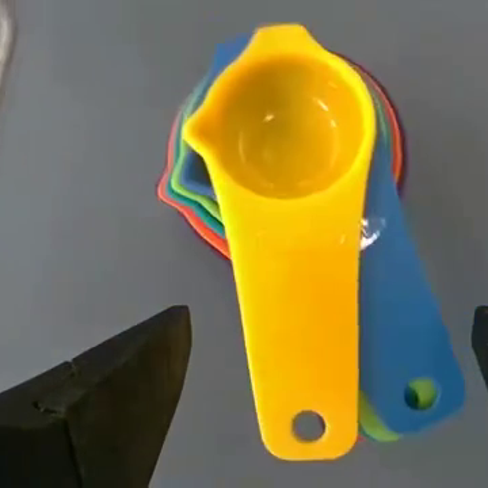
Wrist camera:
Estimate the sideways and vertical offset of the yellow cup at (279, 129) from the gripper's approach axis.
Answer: You'd move 1.5 cm to the left and 4.4 cm up.
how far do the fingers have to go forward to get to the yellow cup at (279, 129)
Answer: Approx. 4.4 cm.
